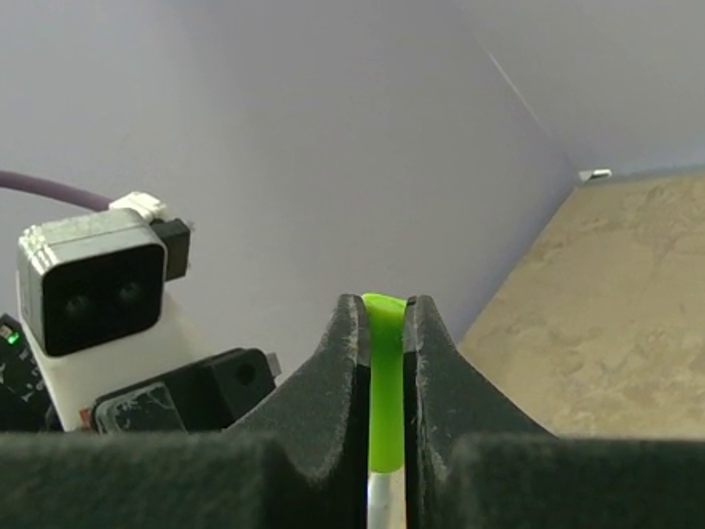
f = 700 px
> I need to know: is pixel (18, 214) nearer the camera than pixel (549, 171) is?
yes
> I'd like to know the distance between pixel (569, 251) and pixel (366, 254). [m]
0.242m
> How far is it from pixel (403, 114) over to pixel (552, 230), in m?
0.243m
